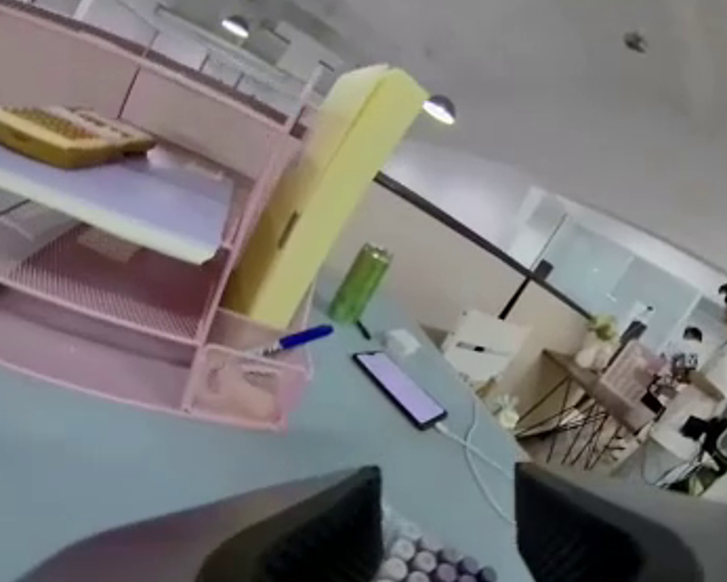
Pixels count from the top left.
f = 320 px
Q1. I'd like the distance from the camera to the blue pen at [299, 341].
A1. Somewhere near 0.3 metres.

Q2. Give the 3D distance separating the blue pen at [299, 341] and pixel [646, 64].
A2. Just about 4.0 metres.

Q3. Work out whether the yellow folder at [320, 192] or pixel [475, 316] is the more distant one.
A3. Pixel [475, 316] lies farther out.

Q4. In this picture, how far from the camera is pixel [557, 188]?
A4. About 3.5 metres.

